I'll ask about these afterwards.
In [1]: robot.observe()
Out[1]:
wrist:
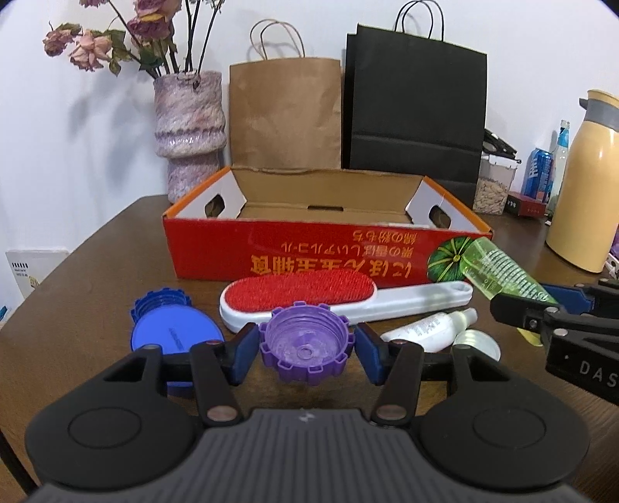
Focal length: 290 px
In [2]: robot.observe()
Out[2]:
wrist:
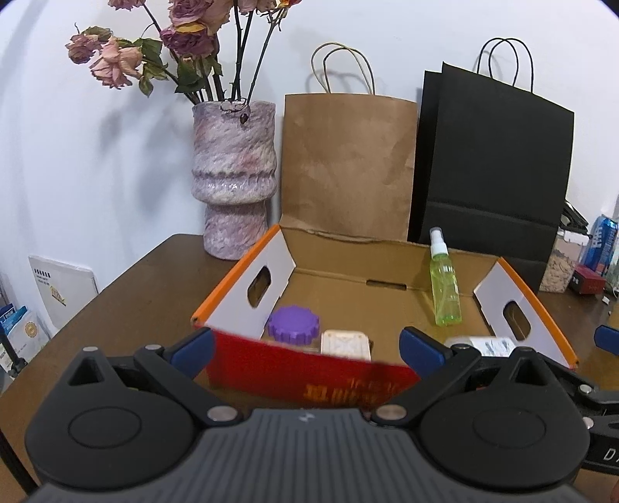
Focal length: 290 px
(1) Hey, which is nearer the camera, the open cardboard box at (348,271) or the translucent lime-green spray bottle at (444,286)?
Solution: The translucent lime-green spray bottle.
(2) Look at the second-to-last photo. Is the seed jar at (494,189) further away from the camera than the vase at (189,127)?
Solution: Yes.
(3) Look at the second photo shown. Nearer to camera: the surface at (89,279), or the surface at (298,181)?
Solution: The surface at (298,181).
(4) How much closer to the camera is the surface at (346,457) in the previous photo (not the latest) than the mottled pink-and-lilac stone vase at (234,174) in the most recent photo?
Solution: 32.8 centimetres.
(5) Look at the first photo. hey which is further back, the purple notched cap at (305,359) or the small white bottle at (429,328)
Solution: The small white bottle.
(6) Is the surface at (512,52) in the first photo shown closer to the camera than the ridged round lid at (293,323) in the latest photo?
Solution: No.
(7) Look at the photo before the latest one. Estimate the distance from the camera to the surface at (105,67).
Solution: 42.7 centimetres.
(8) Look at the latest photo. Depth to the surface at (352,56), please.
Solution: 38.9 centimetres.
